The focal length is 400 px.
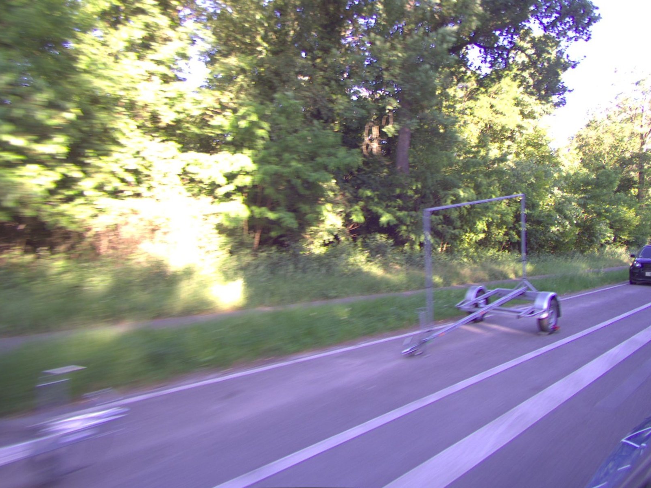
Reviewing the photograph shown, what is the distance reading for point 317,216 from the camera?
525 inches

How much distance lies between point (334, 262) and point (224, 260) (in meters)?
3.68

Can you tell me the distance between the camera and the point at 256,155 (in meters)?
11.6

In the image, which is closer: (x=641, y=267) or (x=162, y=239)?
(x=162, y=239)

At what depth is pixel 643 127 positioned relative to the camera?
145ft

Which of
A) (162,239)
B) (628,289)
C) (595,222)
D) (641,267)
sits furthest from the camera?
(595,222)

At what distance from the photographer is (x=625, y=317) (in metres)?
8.41

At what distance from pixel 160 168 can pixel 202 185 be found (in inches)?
233

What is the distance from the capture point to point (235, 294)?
365 inches

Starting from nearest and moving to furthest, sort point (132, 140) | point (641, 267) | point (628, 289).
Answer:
1. point (132, 140)
2. point (628, 289)
3. point (641, 267)

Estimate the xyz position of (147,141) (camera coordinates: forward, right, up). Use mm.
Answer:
(9950, -4501, 2486)

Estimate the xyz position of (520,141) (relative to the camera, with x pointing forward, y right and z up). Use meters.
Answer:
(34.79, 16.41, 8.34)

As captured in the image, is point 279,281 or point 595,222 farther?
point 595,222

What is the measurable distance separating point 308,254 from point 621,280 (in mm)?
13098

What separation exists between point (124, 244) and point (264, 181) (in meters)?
4.70

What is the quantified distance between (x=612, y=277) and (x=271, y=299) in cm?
1450

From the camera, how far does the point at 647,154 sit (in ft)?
140

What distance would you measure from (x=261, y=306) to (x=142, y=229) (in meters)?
3.75

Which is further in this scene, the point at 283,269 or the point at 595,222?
the point at 595,222

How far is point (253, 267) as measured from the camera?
1092cm

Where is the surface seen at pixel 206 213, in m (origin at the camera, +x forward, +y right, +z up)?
(11.41, -3.43, 0.84)

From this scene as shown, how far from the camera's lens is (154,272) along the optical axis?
9.64 m

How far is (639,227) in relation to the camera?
3905 centimetres
